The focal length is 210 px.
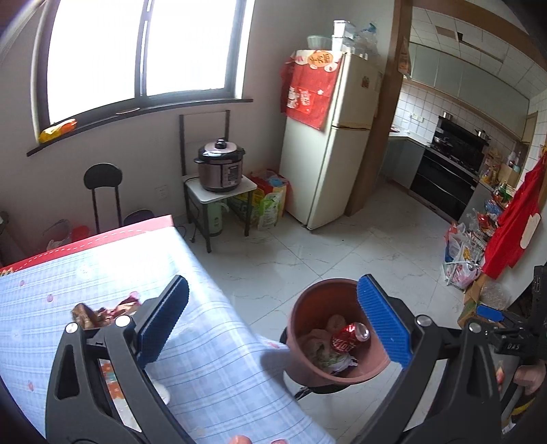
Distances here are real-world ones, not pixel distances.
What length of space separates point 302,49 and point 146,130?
136.4 cm

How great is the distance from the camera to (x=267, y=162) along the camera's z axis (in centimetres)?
183.1

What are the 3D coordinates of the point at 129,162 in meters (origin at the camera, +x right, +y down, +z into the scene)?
(-0.906, -0.355, 1.058)

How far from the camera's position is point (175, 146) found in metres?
1.228

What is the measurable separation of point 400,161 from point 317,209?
1983mm

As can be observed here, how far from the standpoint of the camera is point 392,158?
8.399ft

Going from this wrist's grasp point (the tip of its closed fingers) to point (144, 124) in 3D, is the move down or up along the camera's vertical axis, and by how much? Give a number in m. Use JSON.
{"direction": "up", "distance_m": 0.601}

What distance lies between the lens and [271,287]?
1267 millimetres

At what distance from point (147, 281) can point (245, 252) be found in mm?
1101

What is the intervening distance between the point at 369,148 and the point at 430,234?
4.328ft

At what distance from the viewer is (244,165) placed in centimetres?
169.9

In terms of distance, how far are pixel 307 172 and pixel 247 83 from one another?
2.658 feet

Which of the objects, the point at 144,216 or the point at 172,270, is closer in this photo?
the point at 172,270

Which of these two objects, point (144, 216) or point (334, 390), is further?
point (144, 216)

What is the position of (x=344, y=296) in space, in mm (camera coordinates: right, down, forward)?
(184, 202, 500)

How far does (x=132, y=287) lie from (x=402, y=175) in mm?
3278

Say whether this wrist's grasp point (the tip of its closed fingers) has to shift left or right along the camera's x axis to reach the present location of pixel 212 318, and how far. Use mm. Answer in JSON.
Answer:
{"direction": "left", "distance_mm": 103}

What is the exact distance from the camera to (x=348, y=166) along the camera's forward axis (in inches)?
60.27

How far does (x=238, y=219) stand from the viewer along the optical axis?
1736 millimetres

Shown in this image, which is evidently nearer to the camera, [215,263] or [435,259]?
[215,263]

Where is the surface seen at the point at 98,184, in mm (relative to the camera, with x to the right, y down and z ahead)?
(-838, -166, 736)

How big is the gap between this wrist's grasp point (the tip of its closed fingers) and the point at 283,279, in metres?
1.251

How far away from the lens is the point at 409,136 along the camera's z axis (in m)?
2.391

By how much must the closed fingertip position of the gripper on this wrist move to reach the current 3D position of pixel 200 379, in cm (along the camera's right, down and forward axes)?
(-11.6, 21.8, 11.5)

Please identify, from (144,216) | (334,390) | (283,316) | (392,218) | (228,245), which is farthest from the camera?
(392,218)

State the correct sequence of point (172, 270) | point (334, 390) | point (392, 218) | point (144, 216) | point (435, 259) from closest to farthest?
1. point (172, 270)
2. point (334, 390)
3. point (144, 216)
4. point (435, 259)
5. point (392, 218)

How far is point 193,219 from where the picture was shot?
154.2 centimetres
